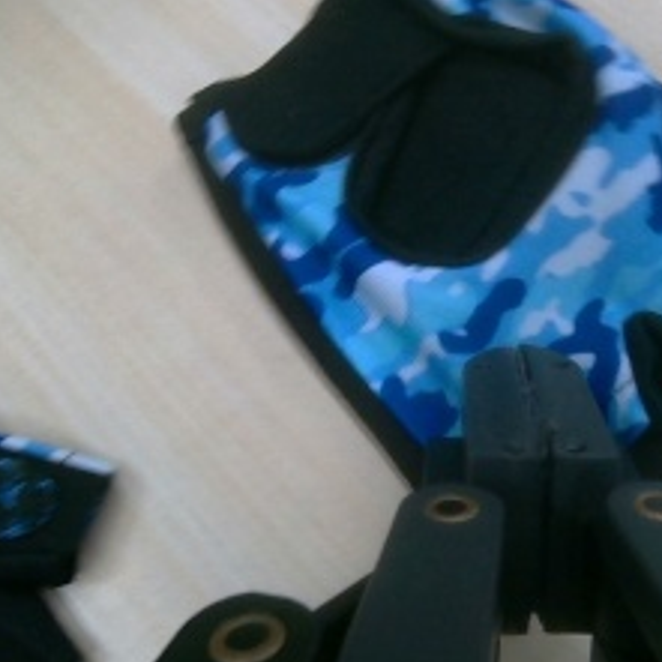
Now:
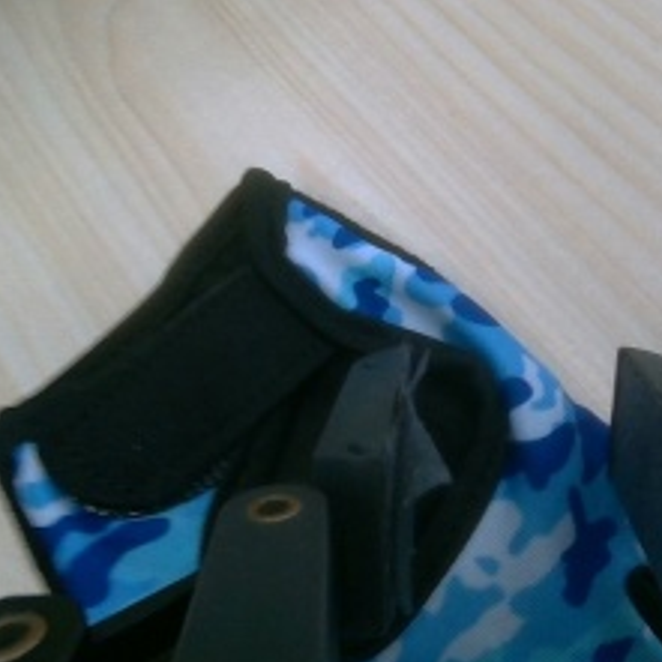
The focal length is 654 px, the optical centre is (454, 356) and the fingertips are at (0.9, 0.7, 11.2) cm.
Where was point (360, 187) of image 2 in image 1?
out of view
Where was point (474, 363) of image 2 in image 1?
[566, 39]
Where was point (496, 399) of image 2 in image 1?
[585, 63]
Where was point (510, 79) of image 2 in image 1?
out of view
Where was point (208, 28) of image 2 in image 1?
out of view
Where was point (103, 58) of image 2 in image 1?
out of view
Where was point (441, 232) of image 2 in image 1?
out of view
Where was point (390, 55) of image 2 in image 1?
out of view
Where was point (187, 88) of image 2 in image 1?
out of view
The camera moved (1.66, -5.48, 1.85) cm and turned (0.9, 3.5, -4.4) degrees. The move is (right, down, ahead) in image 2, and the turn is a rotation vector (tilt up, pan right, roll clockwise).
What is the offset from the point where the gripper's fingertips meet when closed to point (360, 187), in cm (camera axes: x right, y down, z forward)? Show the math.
Same point in image 1: out of view, so can't triangulate
Depth by eye ~ 14.1 cm
Right of the camera = (x - centre x) * depth / focal length = (360 - 454) * 14.1 / 654 = -2.0 cm
Down from the camera = (y - centre y) * depth / focal length = (187 - 356) * 14.1 / 654 = -3.6 cm
Offset = (right, down, depth) - fingertips = (-2.0, -3.6, 14.1) - (0.9, 0.7, 11.2) = (-2.9, -4.3, 2.9) cm
Would closing now pinch that exact spot? no
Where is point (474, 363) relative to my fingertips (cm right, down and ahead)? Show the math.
Same point in image 1: (566, 39)
Lens distortion: small
Corrected for the turn = (566, 39) rotated by (-0.9, -3.5, 4.4) degrees = (548, 62)
Parallax in y = 62 - 363 = -301 px
Pixels from centre = 62 - 356 = -294 px
Depth = (focal length * move down - pixels from centre * move ahead) / parallax = (654 * (-5.48) - (-294) * 1.85) / (-301) = (-3583.92 - (-543.9)) / (-301) = -3040.02 / (-301) = 10.1 cm
Right of the camera = (x - centre x) * depth / focal length = (474 - 454) * 10.1 / 654 = 0.3 cm
Down from the camera = (y - centre y) * depth / focal length = (363 - 356) * 10.1 / 654 = 0.1 cm
Offset = (right, down, depth) - fingertips = (0.3, 0.1, 10.1) - (0.9, 0.7, 11.2) = (-0.6, -0.6, -1.1) cm
Would closing now pinch that exact spot? yes
